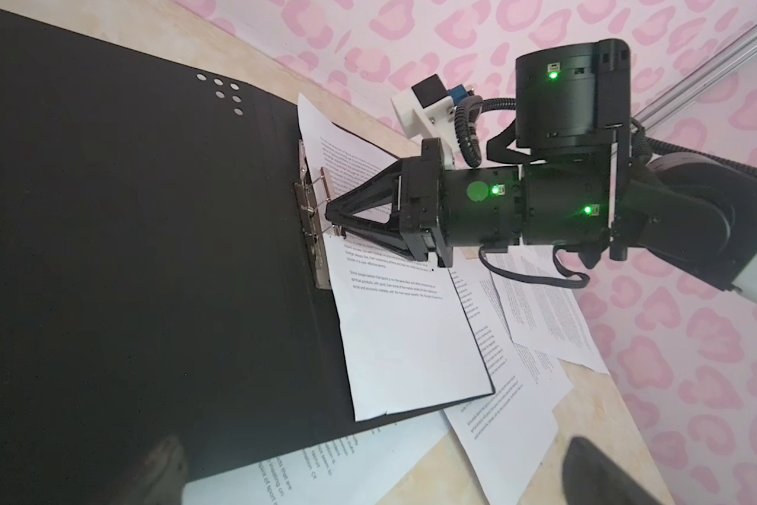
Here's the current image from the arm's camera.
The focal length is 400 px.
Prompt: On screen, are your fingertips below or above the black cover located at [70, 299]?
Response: Below.

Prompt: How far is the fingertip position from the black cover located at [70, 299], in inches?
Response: 8.5

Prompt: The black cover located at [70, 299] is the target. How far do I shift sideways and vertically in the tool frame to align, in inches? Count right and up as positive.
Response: [-6.6, -1.8]

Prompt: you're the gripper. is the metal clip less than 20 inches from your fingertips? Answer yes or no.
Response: Yes.

